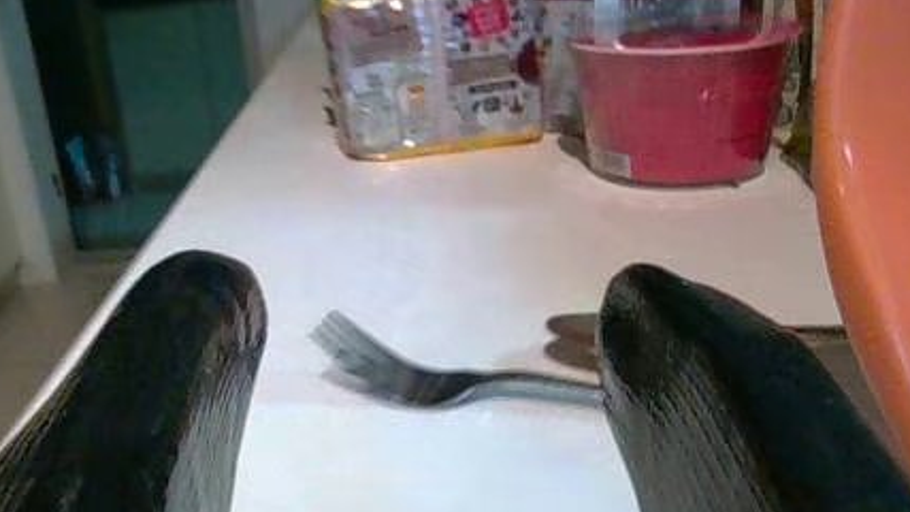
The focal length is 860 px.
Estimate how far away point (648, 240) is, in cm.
43.7
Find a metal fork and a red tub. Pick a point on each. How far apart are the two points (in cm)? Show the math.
Metal fork: at (386, 376), depth ≈ 33.1 cm
Red tub: at (680, 99), depth ≈ 46.8 cm
Offset across the image ≈ 20.7 cm
Depth offset = 46.8 - 33.1 = 13.7 cm
Distance = sqrt(offset across the image^2 + depth offset^2) = sqrt(20.7^2 + 13.7^2) = 24.8 cm
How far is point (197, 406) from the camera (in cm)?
7.2
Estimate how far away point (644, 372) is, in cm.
9.1
